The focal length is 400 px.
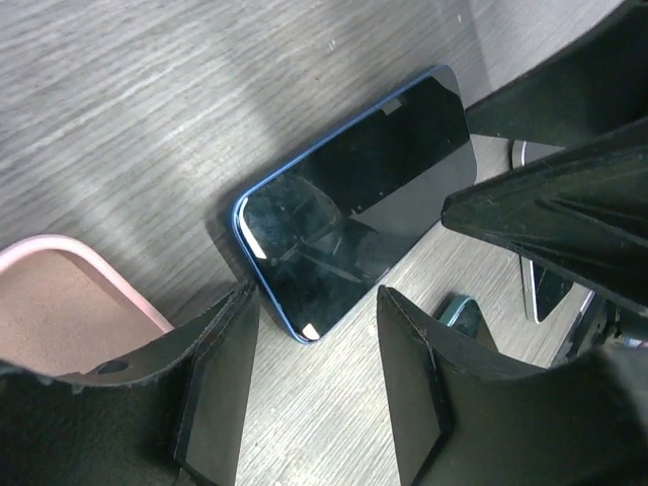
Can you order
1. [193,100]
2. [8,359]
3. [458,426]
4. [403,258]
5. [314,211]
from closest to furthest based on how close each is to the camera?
[458,426]
[8,359]
[193,100]
[314,211]
[403,258]

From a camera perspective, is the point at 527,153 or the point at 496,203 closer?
the point at 496,203

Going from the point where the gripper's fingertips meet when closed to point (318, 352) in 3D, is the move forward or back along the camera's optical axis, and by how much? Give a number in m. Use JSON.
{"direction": "forward", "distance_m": 0.029}

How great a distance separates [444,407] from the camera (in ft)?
0.23

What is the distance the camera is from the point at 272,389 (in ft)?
0.54

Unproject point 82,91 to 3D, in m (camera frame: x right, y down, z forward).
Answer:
(-0.070, -0.044, 0.113)

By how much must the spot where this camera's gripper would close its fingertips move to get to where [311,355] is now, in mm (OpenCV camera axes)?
(-3, 31, 27)

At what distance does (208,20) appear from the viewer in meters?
0.13

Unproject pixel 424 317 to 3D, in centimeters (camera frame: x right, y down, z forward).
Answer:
(2.7, 1.9, 10.7)

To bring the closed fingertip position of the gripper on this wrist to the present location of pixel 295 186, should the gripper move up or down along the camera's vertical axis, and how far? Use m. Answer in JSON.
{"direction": "up", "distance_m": 0.040}

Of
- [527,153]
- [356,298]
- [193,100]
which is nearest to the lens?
[193,100]

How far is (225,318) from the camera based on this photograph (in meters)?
0.11

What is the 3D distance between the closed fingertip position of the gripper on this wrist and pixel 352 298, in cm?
3.2

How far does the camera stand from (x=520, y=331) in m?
0.30

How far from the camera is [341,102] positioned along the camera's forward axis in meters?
0.17

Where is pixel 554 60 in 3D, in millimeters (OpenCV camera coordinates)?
(109, -88, 187)

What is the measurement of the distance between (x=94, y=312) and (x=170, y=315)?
23 millimetres

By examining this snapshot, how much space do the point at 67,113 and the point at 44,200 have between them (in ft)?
0.08

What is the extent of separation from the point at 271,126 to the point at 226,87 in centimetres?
2.2

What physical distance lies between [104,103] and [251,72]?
0.05m

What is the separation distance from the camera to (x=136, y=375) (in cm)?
6.7

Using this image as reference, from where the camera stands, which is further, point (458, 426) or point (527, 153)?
point (527, 153)

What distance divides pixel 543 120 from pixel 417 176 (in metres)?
0.08

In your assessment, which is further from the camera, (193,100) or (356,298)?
(356,298)

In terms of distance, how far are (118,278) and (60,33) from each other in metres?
0.07

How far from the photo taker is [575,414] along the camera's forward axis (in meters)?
0.04

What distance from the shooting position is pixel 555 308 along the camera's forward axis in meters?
0.34
